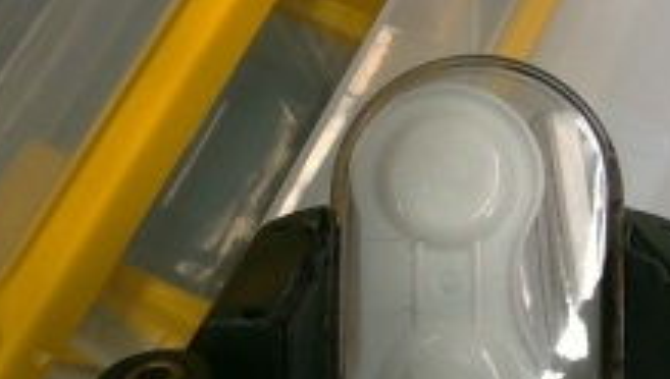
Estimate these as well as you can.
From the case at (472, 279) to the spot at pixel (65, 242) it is six centimetres.
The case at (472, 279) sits eight centimetres from the camera.
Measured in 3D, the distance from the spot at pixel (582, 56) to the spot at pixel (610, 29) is two centimetres.
